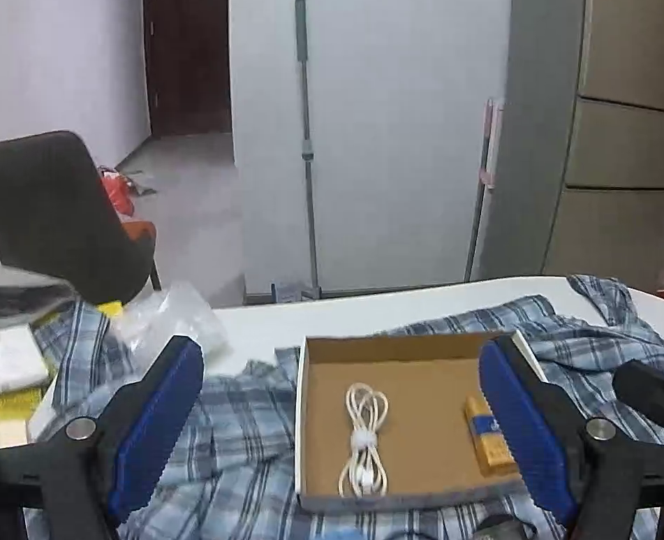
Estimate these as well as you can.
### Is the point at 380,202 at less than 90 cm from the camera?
no

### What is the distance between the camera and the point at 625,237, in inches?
43.9

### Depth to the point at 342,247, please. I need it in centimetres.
161.2

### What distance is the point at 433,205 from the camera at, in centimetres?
154.6

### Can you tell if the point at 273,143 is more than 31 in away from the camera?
yes

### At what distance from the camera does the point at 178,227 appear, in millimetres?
2355

